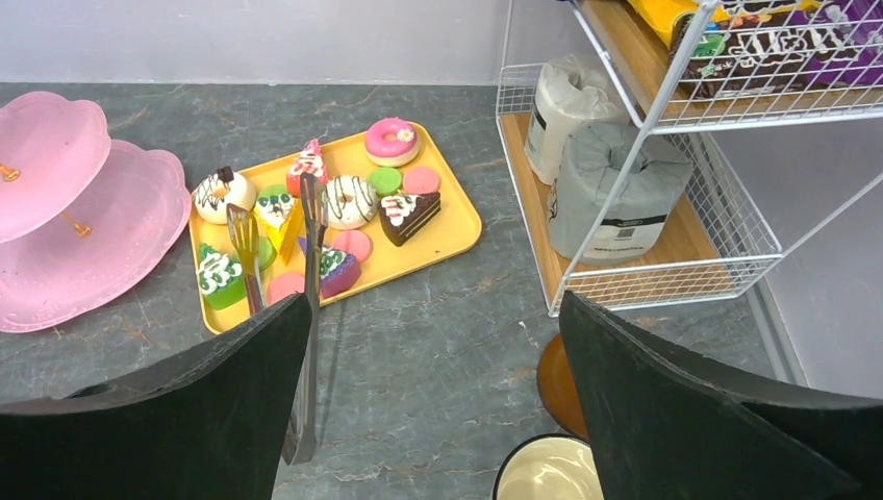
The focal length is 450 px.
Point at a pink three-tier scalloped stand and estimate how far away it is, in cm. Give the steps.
Position in the image: (62, 255)
Edges: (95, 104), (95, 306)
Apparent size = 306 - 104 = 202 px
True size ≈ 20.8 cm
Depth = focal length * true size / apparent size = 450 * 20.8 / 202 = 46.3 cm
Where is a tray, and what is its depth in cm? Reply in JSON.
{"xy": [449, 234], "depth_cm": 50.8}
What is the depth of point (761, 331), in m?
0.439
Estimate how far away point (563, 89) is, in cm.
45.4
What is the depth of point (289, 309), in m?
0.133
